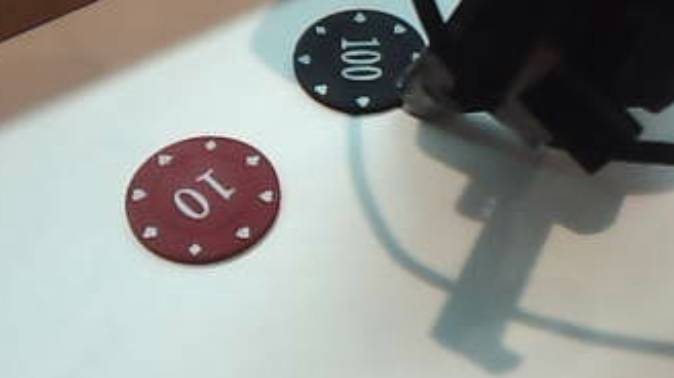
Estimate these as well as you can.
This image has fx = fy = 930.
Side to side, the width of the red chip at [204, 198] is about four centimetres.
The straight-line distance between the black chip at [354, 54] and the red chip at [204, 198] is six centimetres.
